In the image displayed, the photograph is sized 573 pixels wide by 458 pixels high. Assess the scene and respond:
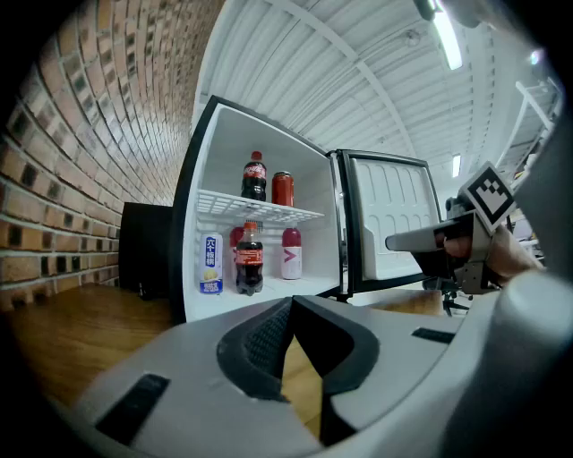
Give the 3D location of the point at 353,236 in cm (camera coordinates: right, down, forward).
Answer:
(18.2, 2.5, 35.6)

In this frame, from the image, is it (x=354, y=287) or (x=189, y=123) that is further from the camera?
(x=189, y=123)

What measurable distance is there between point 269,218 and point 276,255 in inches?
5.40

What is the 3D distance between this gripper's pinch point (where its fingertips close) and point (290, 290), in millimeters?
229

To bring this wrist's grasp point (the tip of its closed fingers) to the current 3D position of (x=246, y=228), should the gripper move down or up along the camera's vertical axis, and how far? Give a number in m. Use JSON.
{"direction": "up", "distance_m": 0.052}

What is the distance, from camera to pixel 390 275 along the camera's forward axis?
29.6 centimetres

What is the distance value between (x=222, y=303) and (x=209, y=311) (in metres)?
0.037

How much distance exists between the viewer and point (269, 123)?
0.288m

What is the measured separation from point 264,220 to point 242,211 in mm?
132

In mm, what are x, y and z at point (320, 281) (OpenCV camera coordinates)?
(100, 163, 388)

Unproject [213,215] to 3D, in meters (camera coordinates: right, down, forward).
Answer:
(-0.219, -0.037, 0.366)

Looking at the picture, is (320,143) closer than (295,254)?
No

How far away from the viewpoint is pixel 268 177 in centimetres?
51.2

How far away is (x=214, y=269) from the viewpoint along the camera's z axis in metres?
0.255

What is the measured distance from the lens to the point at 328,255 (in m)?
0.407

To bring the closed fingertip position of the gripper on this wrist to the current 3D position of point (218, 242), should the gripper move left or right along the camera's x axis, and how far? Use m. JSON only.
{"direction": "left", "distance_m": 0.157}

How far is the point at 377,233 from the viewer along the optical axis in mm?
362

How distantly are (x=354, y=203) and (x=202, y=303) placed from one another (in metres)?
0.440

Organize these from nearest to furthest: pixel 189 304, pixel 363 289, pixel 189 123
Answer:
pixel 189 304 → pixel 363 289 → pixel 189 123

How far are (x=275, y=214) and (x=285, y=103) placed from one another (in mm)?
1937

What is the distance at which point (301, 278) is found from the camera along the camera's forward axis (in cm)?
41.5

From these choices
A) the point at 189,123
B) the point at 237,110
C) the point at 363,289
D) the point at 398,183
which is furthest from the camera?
the point at 189,123

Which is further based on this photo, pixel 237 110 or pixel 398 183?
pixel 398 183

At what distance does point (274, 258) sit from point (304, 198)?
0.251 m

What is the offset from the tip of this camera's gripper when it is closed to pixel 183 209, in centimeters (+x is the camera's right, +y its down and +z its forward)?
(-15.9, -8.0, 5.8)

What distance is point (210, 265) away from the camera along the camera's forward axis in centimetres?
25.2

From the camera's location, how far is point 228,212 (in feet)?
1.142
